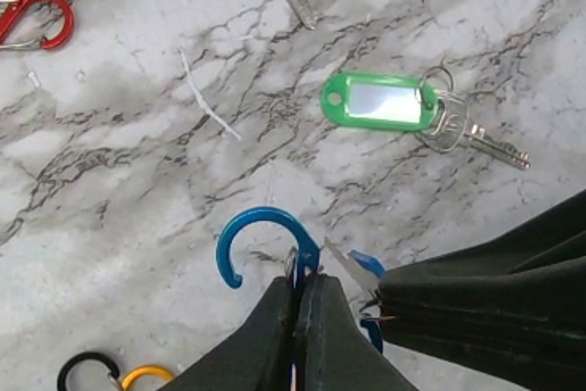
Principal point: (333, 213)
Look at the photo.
Prompt: Identify the green tag and give its position relative to the camera as x, y, z in metres, using the axes x right, y down, z forward.
Response: 0.010, -0.046, 0.255

